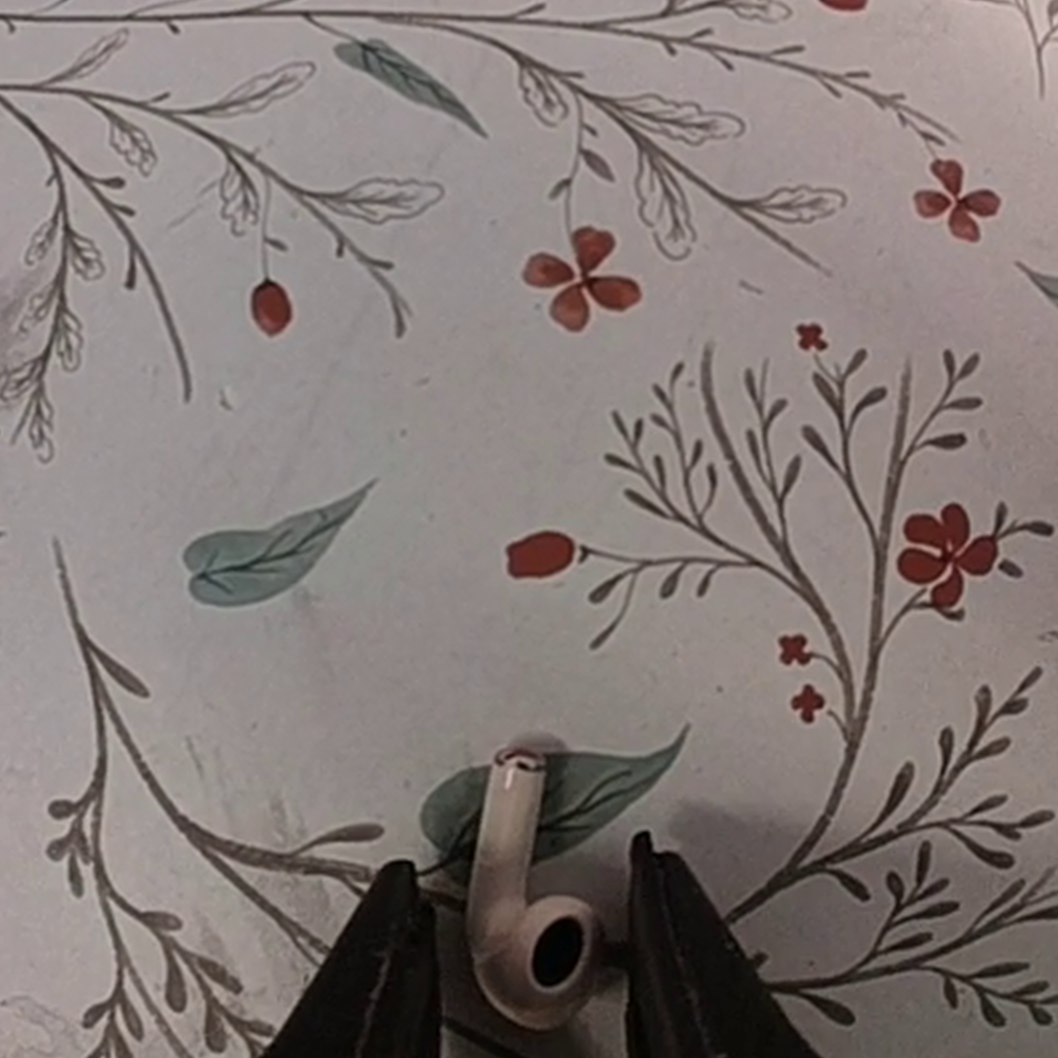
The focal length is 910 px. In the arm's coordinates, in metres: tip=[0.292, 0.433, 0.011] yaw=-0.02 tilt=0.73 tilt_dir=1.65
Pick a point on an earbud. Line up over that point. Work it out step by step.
Earbud: pixel (534, 952)
Spot straight below the gripper: (530, 893)
Offset right in the picture ≈ 0.000 m
Offset up in the picture ≈ -0.008 m
Picture right, in the arm's axes = (cos(yaw), sin(yaw)) = (cos(-0.02), sin(-0.02)) = (1.000, -0.020)
Picture up, in the arm's axes = (-sin(yaw), cos(yaw)) = (0.020, 1.000)
Move = offset right · picture right + offset up · picture up = 0.000 · (1.000, -0.020) + (-0.008) · (0.020, 1.000) = (0.000, -0.008) m
Goal = tip + move = (0.292, 0.433) + (0.000, -0.008) = (0.292, 0.425) m
Distance to move = √(0.000² + (-0.008)²) = 0.008 m
Lined up already (within 0.02 m)? 0.008 < 0.02, so yes
